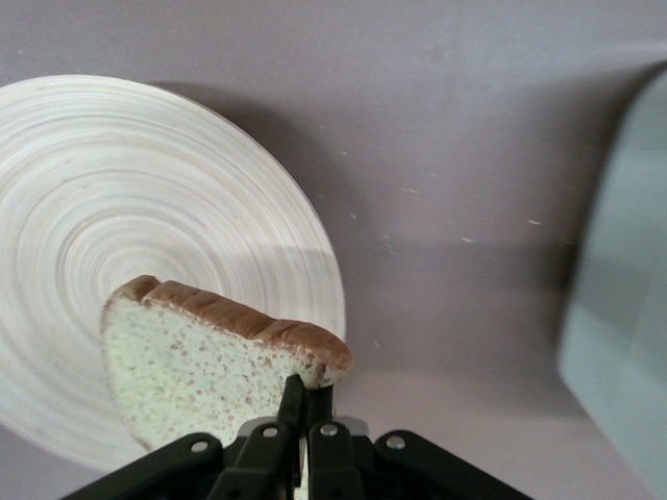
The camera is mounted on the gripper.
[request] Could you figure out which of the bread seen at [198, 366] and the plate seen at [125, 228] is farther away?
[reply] the plate
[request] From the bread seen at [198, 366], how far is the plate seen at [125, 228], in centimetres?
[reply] around 16.4 centimetres
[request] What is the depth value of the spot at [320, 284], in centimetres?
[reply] around 27.5 centimetres
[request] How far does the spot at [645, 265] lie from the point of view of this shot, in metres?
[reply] around 0.212 metres
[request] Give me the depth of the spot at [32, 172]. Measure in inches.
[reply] around 10.8 inches
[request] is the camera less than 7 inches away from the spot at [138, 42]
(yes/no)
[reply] no
